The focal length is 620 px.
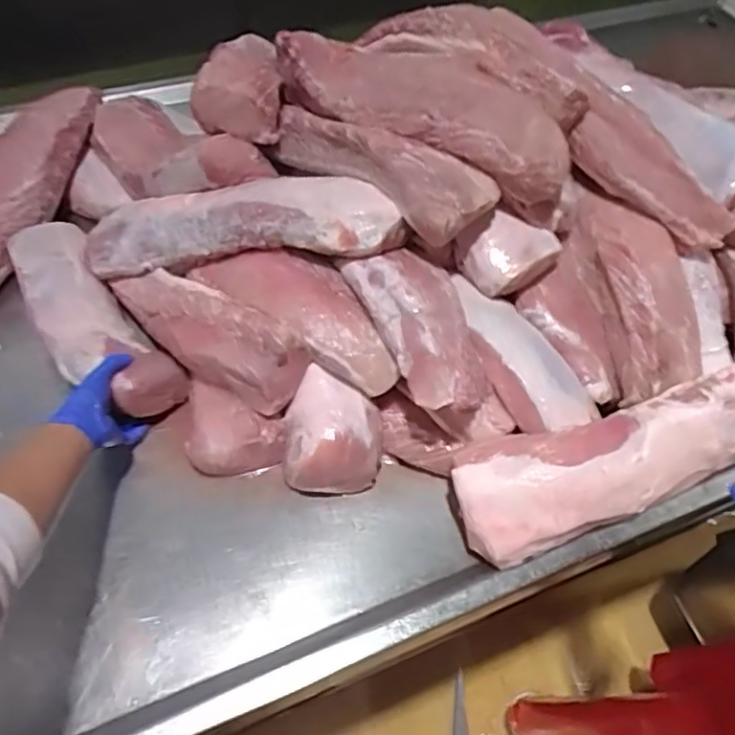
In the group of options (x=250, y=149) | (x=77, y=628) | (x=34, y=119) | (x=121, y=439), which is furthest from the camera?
(x=34, y=119)

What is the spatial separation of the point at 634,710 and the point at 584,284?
0.602 meters

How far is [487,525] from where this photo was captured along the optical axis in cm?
68.9

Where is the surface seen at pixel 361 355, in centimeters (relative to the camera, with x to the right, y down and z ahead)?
(-0.8, -1.5, 77.3)

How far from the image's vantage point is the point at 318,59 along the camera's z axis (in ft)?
2.807

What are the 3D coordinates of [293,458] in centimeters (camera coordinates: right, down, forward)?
(-9.1, 11.2, 75.5)

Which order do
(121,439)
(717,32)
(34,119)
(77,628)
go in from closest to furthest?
1. (77,628)
2. (121,439)
3. (34,119)
4. (717,32)

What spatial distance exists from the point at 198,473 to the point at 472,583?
0.374m

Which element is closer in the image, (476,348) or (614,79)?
(476,348)

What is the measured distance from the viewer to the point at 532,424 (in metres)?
0.750

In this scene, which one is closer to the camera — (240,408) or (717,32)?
(240,408)

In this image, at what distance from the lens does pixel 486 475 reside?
0.705 metres

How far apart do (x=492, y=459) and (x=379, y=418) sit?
0.155m

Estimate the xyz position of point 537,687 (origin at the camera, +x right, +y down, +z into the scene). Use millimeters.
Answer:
(381, 718, 1381)

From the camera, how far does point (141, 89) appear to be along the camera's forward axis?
1.231 m

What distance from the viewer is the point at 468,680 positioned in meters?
1.386

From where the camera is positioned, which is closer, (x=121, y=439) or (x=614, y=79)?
(x=121, y=439)

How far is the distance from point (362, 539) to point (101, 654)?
1.026 ft

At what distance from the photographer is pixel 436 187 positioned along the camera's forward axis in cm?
74.6

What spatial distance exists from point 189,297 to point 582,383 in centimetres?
53.2

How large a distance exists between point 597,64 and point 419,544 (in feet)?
2.566

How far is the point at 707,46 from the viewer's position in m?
1.395

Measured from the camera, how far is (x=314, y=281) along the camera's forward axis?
80.1 cm
